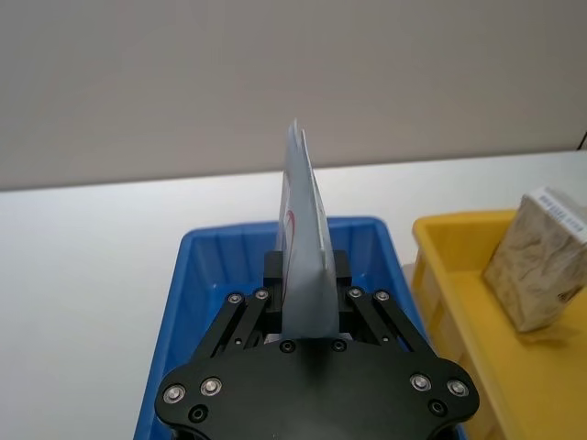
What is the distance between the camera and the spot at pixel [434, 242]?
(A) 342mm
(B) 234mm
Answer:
(A)
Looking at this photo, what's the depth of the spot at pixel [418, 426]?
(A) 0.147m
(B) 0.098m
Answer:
(B)
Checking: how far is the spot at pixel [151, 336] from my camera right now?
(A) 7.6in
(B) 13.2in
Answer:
(B)
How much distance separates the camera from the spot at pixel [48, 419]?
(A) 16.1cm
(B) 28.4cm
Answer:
(B)
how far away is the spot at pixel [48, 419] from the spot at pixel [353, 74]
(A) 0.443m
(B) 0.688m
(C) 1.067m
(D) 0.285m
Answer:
(A)
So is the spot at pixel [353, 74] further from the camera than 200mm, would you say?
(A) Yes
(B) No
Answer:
(A)
